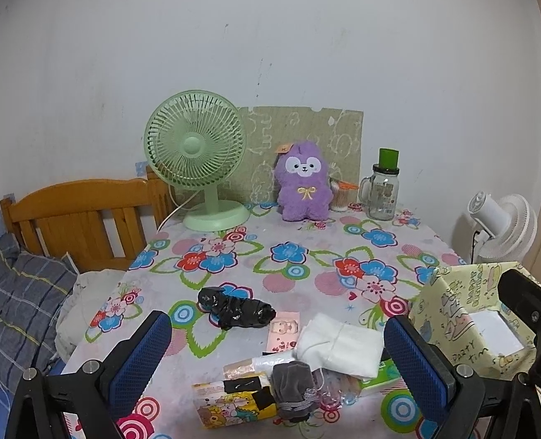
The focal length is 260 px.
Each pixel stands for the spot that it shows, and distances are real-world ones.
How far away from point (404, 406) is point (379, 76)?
774mm

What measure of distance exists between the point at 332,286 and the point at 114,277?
1.705 ft

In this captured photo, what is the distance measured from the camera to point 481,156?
68.6 centimetres

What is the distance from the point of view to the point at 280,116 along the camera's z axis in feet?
2.200

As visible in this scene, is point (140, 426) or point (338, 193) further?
point (338, 193)

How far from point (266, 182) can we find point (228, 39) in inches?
17.58

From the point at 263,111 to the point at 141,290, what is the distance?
1.778 feet

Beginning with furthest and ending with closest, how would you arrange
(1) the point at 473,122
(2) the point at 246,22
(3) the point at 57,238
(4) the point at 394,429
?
(3) the point at 57,238, (1) the point at 473,122, (2) the point at 246,22, (4) the point at 394,429

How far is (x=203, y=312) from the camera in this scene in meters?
0.344

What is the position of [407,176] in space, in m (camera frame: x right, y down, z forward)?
(0.440, -0.146, 0.730)

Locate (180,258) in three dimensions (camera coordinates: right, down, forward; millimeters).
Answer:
(-179, 76, 482)

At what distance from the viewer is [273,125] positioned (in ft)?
2.231

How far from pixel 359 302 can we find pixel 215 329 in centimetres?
21.4

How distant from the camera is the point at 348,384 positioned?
210 mm

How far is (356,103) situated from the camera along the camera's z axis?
0.651m

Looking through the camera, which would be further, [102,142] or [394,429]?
[102,142]

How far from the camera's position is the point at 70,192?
0.688m

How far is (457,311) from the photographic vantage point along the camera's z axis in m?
0.193

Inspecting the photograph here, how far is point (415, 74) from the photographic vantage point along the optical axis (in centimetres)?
60.1

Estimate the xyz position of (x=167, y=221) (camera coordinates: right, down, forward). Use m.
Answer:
(-0.281, 0.001, 0.658)

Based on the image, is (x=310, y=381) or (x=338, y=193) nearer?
(x=310, y=381)

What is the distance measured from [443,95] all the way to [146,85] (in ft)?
3.011

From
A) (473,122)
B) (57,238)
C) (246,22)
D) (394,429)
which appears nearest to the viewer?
(394,429)
